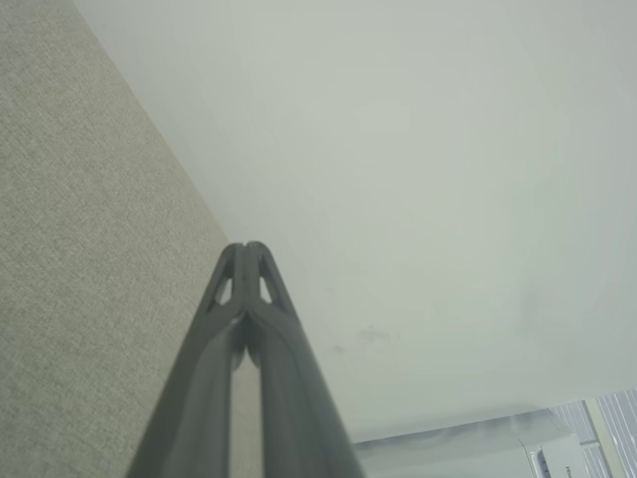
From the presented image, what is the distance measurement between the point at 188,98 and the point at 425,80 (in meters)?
0.363

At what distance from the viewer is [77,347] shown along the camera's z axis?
184mm

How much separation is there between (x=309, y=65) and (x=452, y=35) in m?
0.205

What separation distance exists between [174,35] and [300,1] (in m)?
0.183

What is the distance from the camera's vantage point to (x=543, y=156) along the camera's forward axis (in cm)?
66.5

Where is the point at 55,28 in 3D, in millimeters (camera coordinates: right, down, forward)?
(-196, -160, 251)

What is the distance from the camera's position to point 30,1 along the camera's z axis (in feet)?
0.761

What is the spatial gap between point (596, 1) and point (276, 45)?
418 mm

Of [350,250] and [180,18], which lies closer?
[180,18]

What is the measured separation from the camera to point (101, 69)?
0.296m

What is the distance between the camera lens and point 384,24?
538 millimetres

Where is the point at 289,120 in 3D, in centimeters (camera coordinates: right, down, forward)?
(-4.5, -19.0, 60.0)

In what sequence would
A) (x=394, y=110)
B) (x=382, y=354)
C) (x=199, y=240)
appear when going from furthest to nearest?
(x=382, y=354)
(x=394, y=110)
(x=199, y=240)

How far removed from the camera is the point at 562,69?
0.575 m

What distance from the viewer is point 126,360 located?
215mm

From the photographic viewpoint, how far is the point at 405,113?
616 millimetres

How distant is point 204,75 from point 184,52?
4.1cm

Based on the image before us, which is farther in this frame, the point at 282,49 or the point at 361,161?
the point at 361,161

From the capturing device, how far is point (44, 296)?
17.4 centimetres

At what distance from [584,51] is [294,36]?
15.70 inches

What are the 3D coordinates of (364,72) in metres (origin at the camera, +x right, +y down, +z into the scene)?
(0.067, -0.249, 0.572)

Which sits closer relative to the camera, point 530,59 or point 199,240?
point 199,240

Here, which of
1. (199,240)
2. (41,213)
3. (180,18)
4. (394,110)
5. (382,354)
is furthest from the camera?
(382,354)
